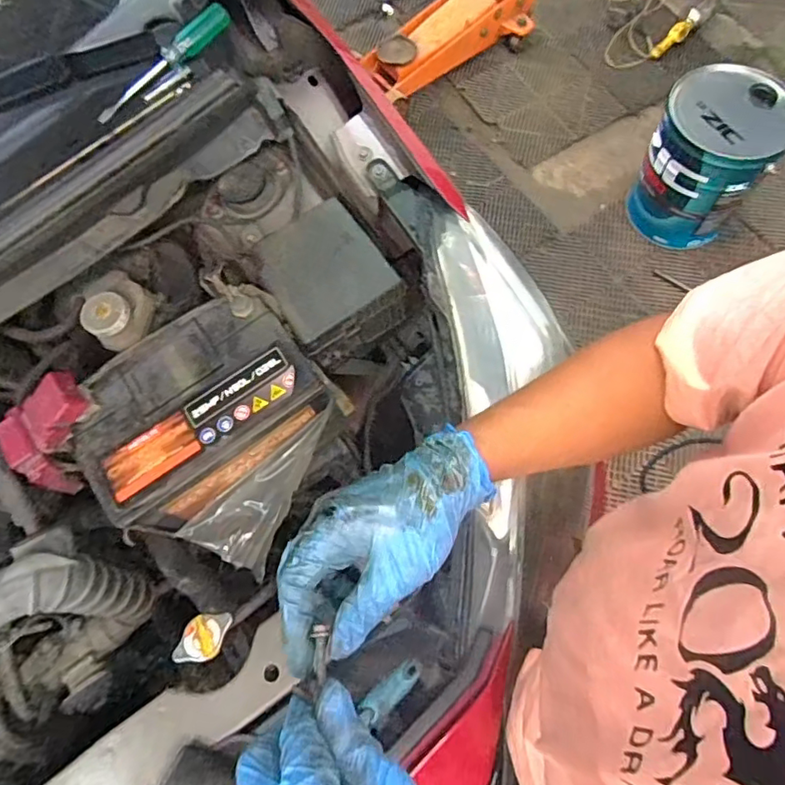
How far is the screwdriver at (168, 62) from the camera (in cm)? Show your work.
Edges: (218, 2), (104, 124)
Actual size parallel to the image plane: about 18.7 cm
Apparent size = sqrt((218 - 104)^2 + (124 - 2)^2) = 167 px
Focal length: about 560 px
Depth = focal length * actual size / apparent size = 560 * 18.7 / 167 = 62.7 cm
